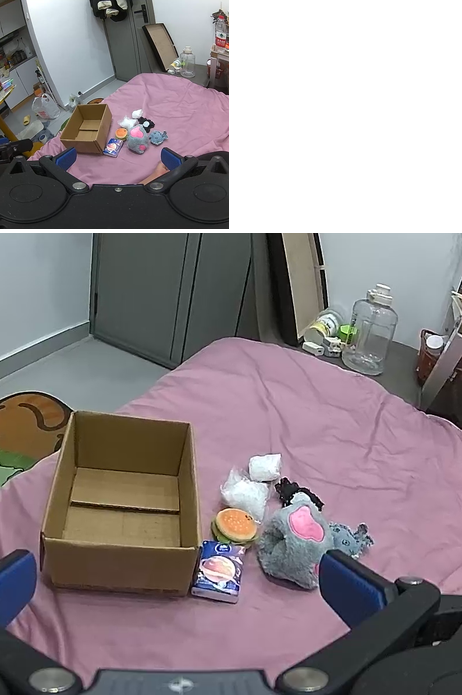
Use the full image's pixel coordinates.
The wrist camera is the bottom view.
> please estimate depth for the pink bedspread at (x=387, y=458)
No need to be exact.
Approximately 68 cm.
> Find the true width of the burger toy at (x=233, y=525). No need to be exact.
Approximately 6 cm.
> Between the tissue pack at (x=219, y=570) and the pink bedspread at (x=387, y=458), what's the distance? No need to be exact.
Approximately 40 cm.
